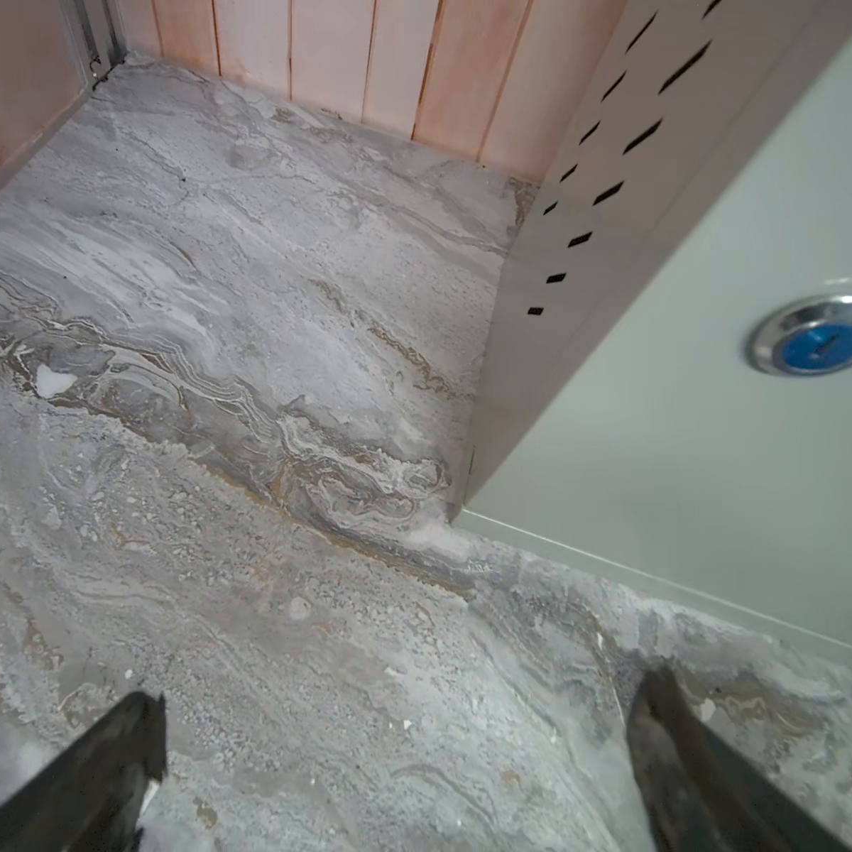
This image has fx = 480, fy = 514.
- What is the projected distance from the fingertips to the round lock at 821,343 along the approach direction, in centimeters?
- 5.2 centimeters
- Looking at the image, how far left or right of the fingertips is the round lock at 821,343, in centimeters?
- Right by 10.8 centimeters
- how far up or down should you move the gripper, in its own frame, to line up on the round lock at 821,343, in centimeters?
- Up by 5.5 centimeters
